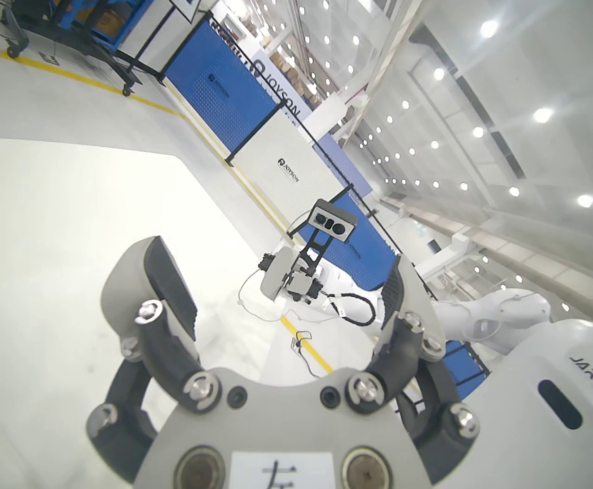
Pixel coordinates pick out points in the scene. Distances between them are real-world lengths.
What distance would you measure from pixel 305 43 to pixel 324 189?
6.650 m

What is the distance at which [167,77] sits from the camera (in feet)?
9.269

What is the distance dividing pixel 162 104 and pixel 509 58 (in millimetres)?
6780

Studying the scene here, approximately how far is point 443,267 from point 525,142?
3.522 meters

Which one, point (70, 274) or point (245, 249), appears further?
point (245, 249)

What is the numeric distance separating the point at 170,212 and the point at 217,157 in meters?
2.936

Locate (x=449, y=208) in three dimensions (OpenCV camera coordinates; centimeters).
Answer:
(567.5, -129.6, 762.0)

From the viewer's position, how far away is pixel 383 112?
7269mm

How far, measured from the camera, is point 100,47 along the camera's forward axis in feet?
5.660

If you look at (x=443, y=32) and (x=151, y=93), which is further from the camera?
(x=443, y=32)

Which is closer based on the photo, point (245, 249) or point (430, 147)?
point (245, 249)

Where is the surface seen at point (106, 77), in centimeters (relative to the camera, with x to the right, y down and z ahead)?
(-169.9, -156.3, 190.4)

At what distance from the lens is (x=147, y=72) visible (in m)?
2.589

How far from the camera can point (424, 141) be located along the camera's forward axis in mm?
7273

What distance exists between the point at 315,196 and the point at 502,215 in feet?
21.151

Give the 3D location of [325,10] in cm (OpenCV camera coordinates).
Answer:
(106.5, -675.8, 593.4)

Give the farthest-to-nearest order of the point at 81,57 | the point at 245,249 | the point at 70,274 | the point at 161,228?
the point at 81,57
the point at 245,249
the point at 161,228
the point at 70,274

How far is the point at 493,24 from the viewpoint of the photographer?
3.983 metres

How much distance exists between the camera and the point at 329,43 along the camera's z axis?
6.542 m

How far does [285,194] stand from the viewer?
10.904ft

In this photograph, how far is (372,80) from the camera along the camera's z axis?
6502 millimetres

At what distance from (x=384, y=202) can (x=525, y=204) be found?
370.7 centimetres

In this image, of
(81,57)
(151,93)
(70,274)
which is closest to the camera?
(70,274)
